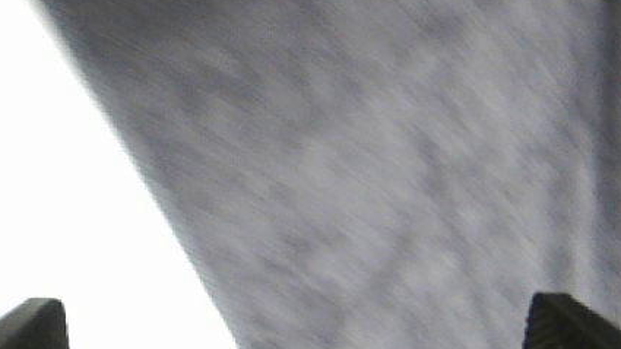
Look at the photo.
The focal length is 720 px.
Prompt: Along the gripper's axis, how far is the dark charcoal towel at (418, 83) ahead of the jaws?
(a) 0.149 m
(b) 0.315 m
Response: a

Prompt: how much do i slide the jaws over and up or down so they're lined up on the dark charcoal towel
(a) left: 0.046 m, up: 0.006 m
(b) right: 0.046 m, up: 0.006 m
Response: b

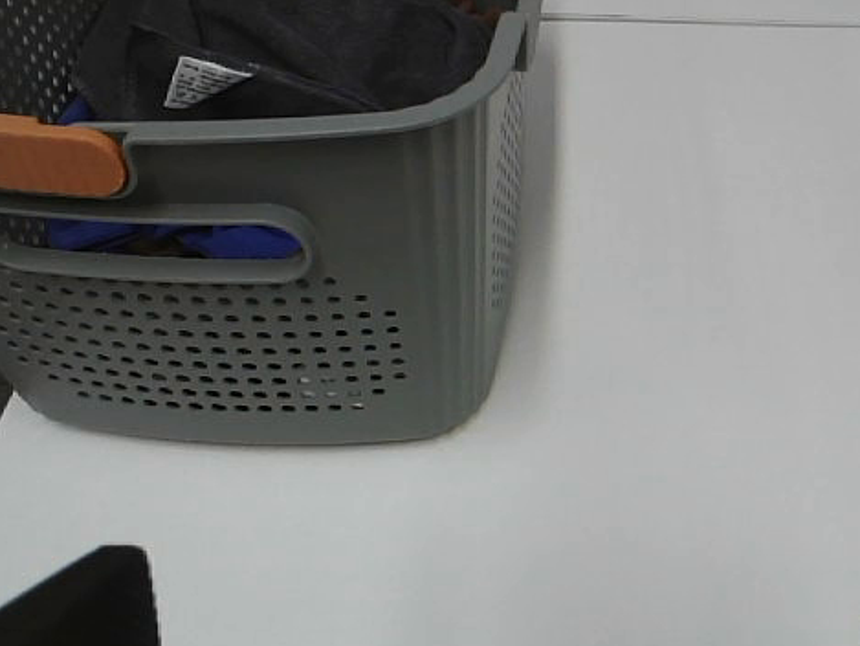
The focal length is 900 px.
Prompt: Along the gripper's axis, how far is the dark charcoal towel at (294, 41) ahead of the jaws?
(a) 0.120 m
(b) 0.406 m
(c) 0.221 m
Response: b

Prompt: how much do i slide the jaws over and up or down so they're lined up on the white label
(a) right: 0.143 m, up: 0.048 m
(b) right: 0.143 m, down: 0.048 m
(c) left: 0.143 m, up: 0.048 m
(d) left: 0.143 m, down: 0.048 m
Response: c

